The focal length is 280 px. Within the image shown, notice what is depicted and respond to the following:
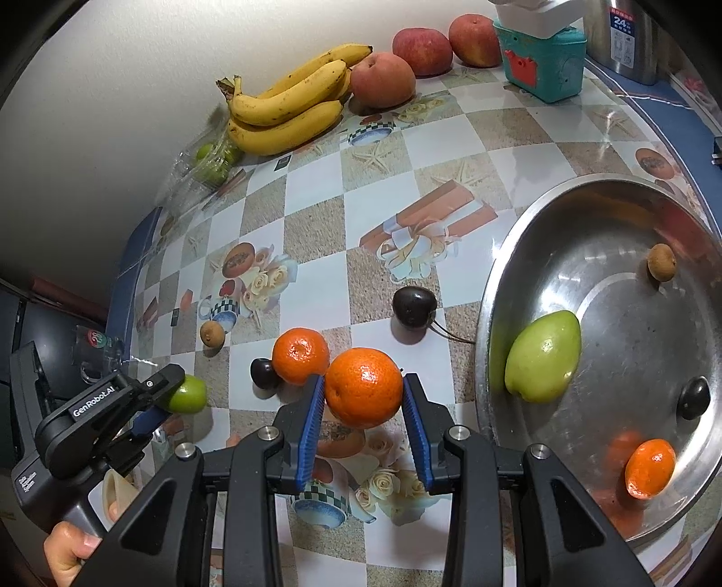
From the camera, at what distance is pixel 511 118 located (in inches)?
7.09

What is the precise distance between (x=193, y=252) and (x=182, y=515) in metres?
0.363

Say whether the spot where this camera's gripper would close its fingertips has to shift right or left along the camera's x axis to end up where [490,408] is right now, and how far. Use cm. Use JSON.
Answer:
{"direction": "right", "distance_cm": 6.1}

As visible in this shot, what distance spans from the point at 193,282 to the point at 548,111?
444 mm

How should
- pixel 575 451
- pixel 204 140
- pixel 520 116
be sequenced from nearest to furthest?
pixel 575 451
pixel 520 116
pixel 204 140

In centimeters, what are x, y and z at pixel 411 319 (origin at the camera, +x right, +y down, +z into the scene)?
(3.0, 0.5, 16.1)

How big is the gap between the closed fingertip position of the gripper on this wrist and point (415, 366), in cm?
5.3

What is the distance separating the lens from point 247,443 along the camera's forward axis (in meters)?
0.070

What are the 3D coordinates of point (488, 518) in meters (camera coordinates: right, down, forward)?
(0.028, 0.046, 0.043)

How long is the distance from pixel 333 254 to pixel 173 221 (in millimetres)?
386

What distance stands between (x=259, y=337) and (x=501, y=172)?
9.55 inches

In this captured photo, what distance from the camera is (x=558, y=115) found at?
0.526 feet

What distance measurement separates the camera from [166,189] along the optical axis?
1.231 feet

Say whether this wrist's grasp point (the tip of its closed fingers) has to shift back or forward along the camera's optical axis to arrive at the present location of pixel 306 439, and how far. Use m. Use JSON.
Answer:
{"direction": "back", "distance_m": 0.052}

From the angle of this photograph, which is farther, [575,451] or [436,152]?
[436,152]

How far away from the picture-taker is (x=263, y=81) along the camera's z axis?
294 mm

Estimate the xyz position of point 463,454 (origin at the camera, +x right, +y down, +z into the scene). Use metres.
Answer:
(0.030, 0.041, 0.067)

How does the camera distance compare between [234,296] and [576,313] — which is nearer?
[576,313]

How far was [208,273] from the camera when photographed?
29.5 centimetres

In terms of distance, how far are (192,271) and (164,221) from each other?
24.8cm

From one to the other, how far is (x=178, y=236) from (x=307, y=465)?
431 millimetres

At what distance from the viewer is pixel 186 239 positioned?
34.5 cm

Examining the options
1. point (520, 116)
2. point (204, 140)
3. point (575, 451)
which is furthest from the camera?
point (204, 140)

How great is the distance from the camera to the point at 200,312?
0.283 meters

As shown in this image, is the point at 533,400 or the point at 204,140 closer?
the point at 533,400

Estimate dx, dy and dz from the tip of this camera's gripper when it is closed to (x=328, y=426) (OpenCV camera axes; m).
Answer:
(-0.023, 0.045, 0.054)

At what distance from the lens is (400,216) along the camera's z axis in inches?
7.96
